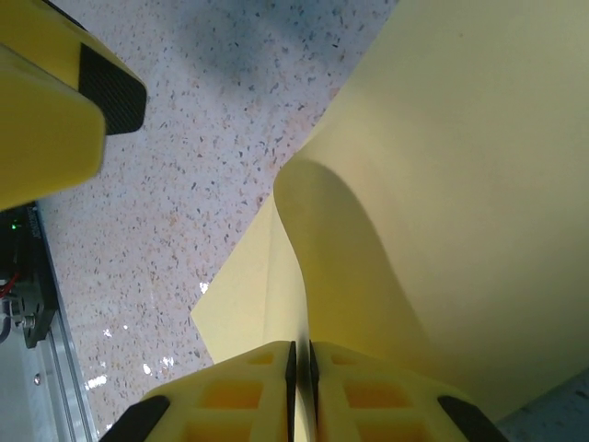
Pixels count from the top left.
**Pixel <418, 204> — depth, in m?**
Approximately 0.097 m.

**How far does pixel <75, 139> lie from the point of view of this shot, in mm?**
Approximately 65 mm.

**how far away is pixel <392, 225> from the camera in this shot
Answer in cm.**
Approximately 10.2 cm.

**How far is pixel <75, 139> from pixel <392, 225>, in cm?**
Approximately 7.8 cm.

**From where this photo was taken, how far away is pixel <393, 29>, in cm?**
Approximately 10.4 cm.

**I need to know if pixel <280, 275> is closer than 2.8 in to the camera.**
No.

